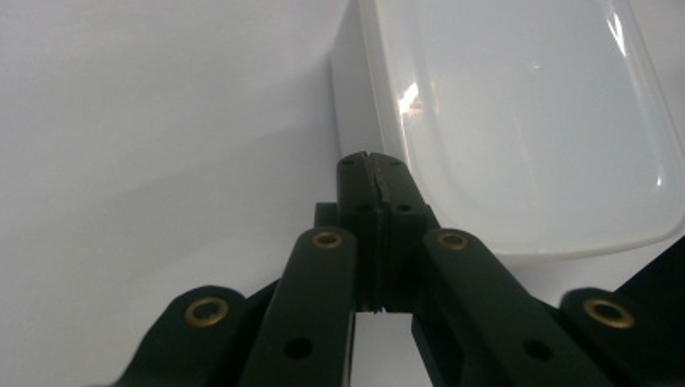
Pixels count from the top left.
| point (113, 304) depth estimate | 12.1 centimetres |
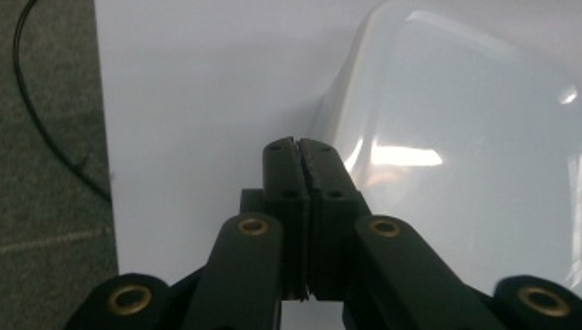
| point (213, 11) depth estimate | 21.6 centimetres |
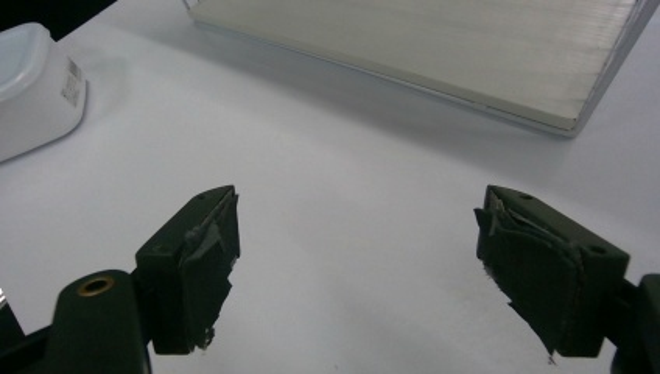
| point (38, 130) depth estimate | 30.2 centimetres |
